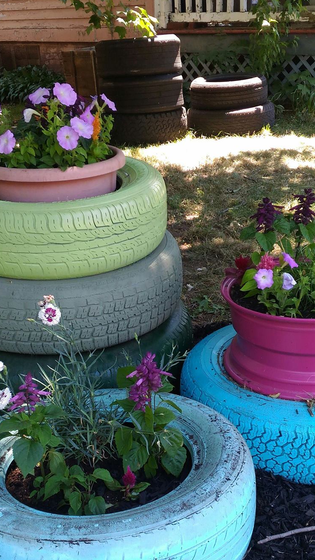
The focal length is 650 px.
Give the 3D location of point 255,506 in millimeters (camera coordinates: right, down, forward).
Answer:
(291, 672, 1897)

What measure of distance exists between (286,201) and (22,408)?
3.69 meters

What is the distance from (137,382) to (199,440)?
0.35 meters

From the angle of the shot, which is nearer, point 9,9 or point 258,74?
point 258,74

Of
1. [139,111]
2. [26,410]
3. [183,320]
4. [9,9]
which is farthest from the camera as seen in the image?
[9,9]

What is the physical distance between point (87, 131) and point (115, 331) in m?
0.73

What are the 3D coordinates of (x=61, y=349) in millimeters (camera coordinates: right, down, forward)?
(-349, 252, 2346)

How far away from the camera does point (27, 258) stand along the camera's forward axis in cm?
233

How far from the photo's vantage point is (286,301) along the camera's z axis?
224cm

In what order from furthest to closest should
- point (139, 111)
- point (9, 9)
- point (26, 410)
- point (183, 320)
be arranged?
point (9, 9), point (139, 111), point (183, 320), point (26, 410)

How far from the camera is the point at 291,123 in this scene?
775 cm

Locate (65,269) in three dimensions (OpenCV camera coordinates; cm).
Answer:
(-33, -4, 235)

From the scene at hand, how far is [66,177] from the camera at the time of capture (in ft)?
7.69

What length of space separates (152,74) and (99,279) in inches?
207

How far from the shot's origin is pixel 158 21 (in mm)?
9371

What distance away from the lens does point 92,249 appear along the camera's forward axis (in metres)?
2.35

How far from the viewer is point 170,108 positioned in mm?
7316

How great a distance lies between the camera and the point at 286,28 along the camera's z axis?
8036 mm

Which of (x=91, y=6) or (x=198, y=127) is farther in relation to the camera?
(x=198, y=127)

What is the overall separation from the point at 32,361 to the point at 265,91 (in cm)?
588

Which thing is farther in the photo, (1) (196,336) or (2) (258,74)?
(2) (258,74)

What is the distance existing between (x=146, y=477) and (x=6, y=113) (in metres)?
1.50

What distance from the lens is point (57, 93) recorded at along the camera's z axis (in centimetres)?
232
